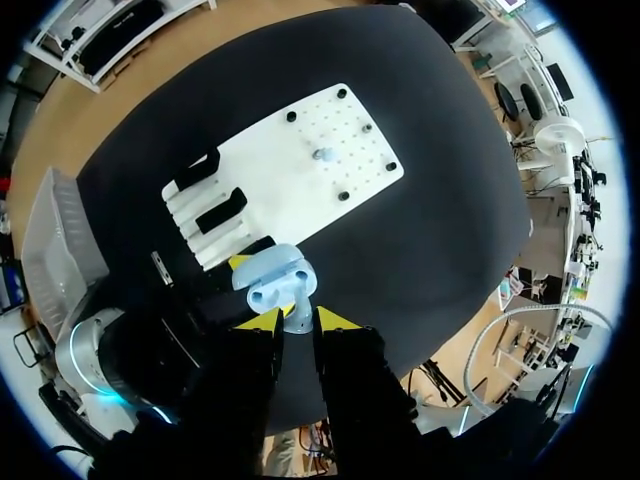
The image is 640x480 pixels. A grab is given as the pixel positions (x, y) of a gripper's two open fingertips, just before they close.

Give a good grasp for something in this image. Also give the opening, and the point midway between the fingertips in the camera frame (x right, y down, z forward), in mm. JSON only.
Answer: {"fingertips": [[195, 158], [209, 185]], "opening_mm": 42, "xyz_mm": [-128, -76, 229]}

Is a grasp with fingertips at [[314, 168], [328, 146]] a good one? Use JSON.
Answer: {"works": true}

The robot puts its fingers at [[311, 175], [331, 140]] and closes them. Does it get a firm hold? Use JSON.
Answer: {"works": true}

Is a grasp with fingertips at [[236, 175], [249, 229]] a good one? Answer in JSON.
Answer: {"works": false, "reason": "blocked"}

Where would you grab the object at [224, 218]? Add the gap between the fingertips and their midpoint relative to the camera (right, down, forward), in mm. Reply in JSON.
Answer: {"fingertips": [[196, 226], [257, 199]], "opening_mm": 84, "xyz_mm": [-96, -24, 237]}

